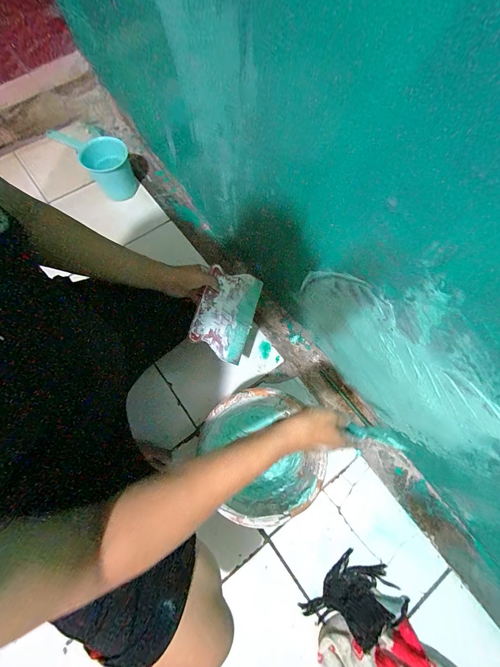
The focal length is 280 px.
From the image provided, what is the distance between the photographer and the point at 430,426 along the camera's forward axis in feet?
1.77

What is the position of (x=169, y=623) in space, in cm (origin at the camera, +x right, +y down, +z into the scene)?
(-10.5, 37.9, 37.0)

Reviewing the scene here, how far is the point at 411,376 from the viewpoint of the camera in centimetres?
48.9

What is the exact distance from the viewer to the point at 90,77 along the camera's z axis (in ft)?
3.54

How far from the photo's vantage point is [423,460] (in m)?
0.66

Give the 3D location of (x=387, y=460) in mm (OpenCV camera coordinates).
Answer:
(350, 322, 716)

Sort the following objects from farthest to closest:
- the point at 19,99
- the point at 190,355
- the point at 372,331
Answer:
the point at 19,99, the point at 190,355, the point at 372,331

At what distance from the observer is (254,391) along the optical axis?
1.948ft

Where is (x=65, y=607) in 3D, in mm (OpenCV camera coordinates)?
(-172, 255, 263)

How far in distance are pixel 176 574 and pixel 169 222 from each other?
0.93m

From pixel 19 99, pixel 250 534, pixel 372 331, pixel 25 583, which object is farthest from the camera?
pixel 19 99

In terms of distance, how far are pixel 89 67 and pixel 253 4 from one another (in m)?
1.18

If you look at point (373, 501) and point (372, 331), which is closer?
point (372, 331)

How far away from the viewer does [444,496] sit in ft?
2.22

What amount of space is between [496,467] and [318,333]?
404mm

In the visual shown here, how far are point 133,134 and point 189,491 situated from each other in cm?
128.8

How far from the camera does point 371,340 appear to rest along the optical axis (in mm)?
529

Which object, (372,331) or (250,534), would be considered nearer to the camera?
(372,331)

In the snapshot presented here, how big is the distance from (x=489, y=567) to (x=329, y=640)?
1.326 feet

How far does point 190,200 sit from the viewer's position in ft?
3.19

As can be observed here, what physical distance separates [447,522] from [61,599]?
0.80 metres

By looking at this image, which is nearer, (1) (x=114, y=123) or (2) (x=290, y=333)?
(2) (x=290, y=333)

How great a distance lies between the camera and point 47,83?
106.0cm
